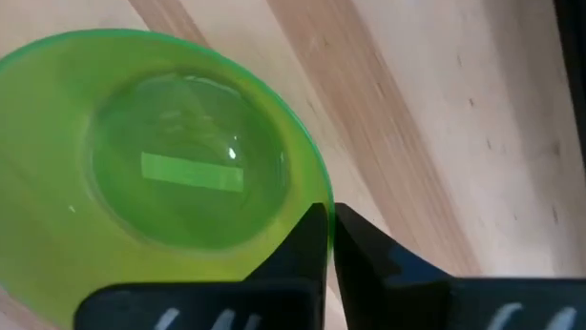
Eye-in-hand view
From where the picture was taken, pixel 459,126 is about 14 cm away.
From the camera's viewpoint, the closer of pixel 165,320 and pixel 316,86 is pixel 165,320.
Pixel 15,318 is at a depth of 18 cm.
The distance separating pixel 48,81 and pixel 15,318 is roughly 14 cm.
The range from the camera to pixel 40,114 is 12 cm.
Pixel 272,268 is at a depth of 6 cm.
